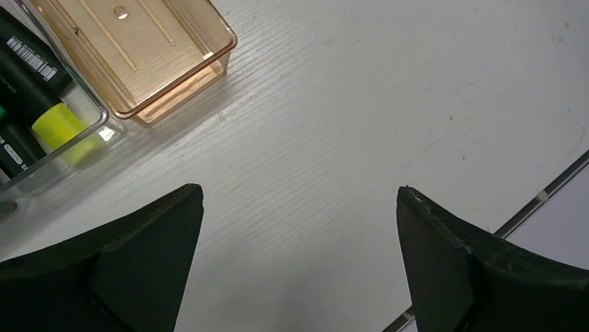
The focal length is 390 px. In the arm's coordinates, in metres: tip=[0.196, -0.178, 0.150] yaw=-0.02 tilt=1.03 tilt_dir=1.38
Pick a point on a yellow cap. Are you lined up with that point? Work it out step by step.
Yellow cap: pixel (58, 125)
Going straight down, the gripper lands at: (254, 195)
Offset right in the picture ≈ -0.124 m
Offset up in the picture ≈ 0.042 m
Picture right, in the arm's axes = (cos(yaw), sin(yaw)) = (cos(-0.02), sin(-0.02)) = (1.000, -0.020)
Picture up, in the arm's axes = (-sin(yaw), cos(yaw)) = (0.020, 1.000)
Move = offset right × picture right + offset up × picture up = -0.124 × (1.000, -0.020) + 0.042 × (0.020, 1.000) = (-0.123, 0.044) m
New position = tip + move = (0.196, -0.178) + (-0.123, 0.044) = (0.073, -0.134) m
Length of the move = √((-0.123)² + 0.044²) = 0.131 m
Lined up (within 0.02 m)? 0.131 ≥ 0.02, so no
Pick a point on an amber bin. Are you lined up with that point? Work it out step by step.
Amber bin: pixel (147, 40)
Going straight down, the gripper lands at: (254, 195)
Offset right in the picture ≈ -0.079 m
Offset up in the picture ≈ 0.108 m
Picture right, in the arm's axes = (cos(yaw), sin(yaw)) = (cos(-0.02), sin(-0.02)) = (1.000, -0.020)
Picture up, in the arm's axes = (-sin(yaw), cos(yaw)) = (0.020, 1.000)
Move = offset right × picture right + offset up × picture up = -0.079 × (1.000, -0.020) + 0.108 × (0.020, 1.000) = (-0.077, 0.110) m
New position = tip + move = (0.196, -0.178) + (-0.077, 0.110) = (0.119, -0.068) m
Length of the move = √((-0.077)² + 0.110²) = 0.134 m
Lined up (within 0.02 m)? 0.134 ≥ 0.02, so no
